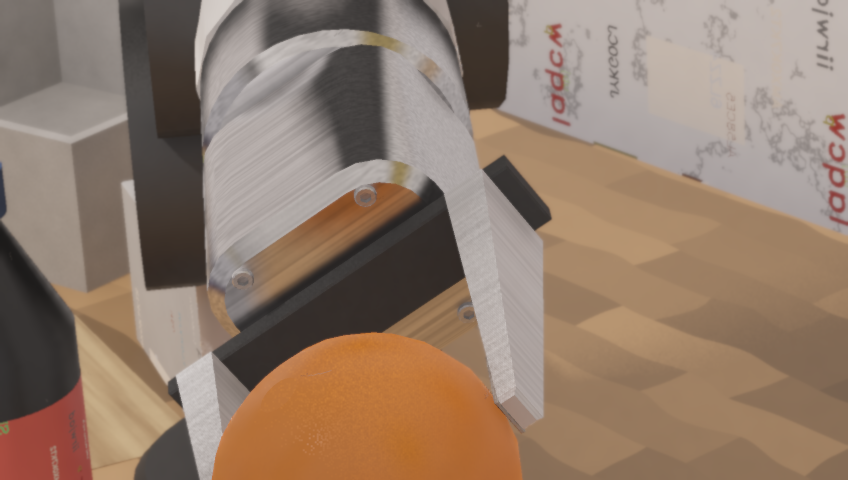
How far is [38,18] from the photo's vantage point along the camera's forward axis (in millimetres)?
1320

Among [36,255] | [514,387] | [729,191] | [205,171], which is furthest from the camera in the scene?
[729,191]

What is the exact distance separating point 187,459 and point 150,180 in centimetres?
12.0

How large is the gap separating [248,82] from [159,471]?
226 millimetres

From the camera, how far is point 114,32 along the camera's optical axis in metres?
1.307

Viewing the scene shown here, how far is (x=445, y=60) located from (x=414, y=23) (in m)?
0.012

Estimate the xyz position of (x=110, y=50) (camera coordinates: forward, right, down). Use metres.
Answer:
(1.313, -0.142, -0.086)

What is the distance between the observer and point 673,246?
112.3 cm

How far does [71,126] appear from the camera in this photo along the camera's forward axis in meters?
1.282

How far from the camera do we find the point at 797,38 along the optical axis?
1.172 meters

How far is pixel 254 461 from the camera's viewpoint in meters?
0.560

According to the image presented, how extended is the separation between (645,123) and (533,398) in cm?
69.4

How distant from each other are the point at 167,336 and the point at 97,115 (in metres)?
0.301

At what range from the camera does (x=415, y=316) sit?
0.655 metres

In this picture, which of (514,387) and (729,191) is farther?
(729,191)

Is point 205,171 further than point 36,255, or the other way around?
point 36,255

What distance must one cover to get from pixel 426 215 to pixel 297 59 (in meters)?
0.072

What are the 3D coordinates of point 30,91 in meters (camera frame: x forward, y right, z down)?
(1.325, -0.179, -0.068)

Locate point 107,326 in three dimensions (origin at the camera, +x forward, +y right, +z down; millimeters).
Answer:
(1082, -118, 32)

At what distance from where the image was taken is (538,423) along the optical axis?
984 mm

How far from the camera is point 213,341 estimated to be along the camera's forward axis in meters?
0.859

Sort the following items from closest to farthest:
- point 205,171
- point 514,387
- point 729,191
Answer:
1. point 514,387
2. point 205,171
3. point 729,191

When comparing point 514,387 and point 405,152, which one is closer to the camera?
point 514,387
